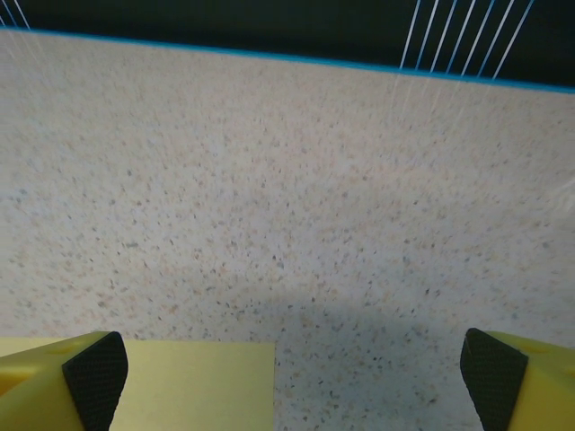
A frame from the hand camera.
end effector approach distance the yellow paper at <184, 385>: 5.7 cm
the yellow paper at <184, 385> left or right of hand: left
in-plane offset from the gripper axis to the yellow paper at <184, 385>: 5.6 cm left / 8.6 cm down
